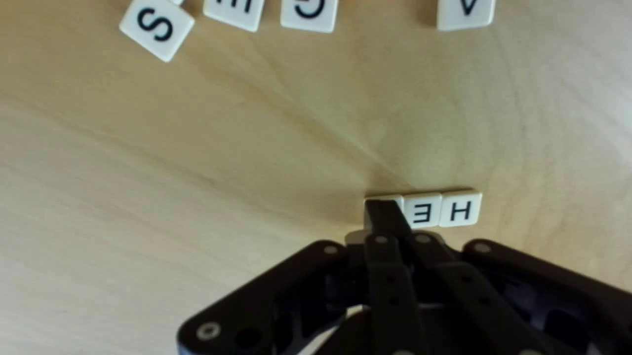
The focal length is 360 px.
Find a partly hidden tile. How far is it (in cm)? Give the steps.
Pixel: (238, 17)
Edges: (206, 16), (260, 16)
Apparent size = 260 - 206 = 54 px
True size ≈ 1.8 cm
Depth = focal length × true size / apparent size = 360 × 1.8 / 54 = 12.0 cm
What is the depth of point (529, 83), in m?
0.146
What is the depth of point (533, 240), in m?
0.193
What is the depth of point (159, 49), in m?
0.128
